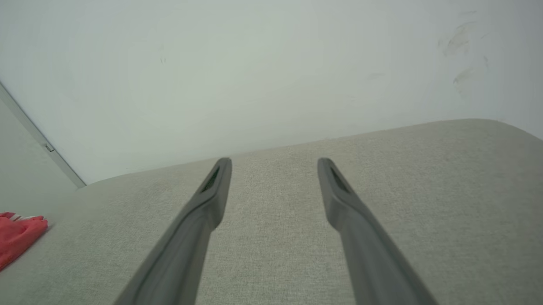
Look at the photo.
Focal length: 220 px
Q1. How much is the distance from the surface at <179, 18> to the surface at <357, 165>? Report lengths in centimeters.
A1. About 55.4 centimeters apart.

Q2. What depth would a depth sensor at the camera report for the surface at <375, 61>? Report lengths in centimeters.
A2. 52.9 centimeters or so.

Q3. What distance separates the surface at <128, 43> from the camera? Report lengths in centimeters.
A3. Around 58.4 centimeters.

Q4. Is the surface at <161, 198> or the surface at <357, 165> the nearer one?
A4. The surface at <357, 165>, it seems.

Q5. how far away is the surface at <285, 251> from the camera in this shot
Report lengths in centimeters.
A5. Around 24.7 centimeters.

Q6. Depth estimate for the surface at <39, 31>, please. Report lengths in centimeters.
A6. About 59.5 centimeters from the camera.

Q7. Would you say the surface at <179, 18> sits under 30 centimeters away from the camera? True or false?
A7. False

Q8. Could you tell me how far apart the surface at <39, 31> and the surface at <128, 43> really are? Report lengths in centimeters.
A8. I'd say 30.3 centimeters.

